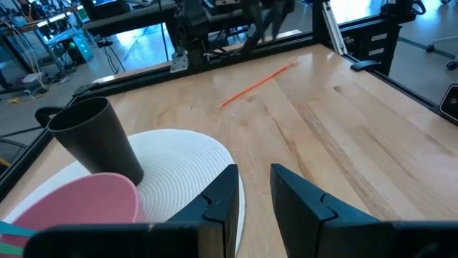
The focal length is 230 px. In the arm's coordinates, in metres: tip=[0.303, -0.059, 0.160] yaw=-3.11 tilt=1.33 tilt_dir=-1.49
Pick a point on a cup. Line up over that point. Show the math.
Cup: at (84, 126)
Spot straight below the gripper: below the image
Gap right in the image ~ -0.196 m
Gap up in the image ~ 0.152 m
Image right, in the arm's axes = (cos(yaw), sin(yaw)) = (cos(-3.11), sin(-3.11)) = (-1.000, -0.032)
Image up, in the arm's axes = (-sin(yaw), cos(yaw)) = (0.032, -1.000)
Move = gap right * image right + gap up * image up = -0.196 * (-1.000, -0.032) + 0.152 * (0.032, -1.000) = (0.201, -0.146) m
Goal = tip + move = (0.303, -0.059) + (0.201, -0.146) = (0.504, -0.205) m
Distance to move = sqrt(0.201**2 + (-0.146)**2) = 0.248 m
Lined up before moving (within 0.02 m)? 0.248 >= 0.02, so no
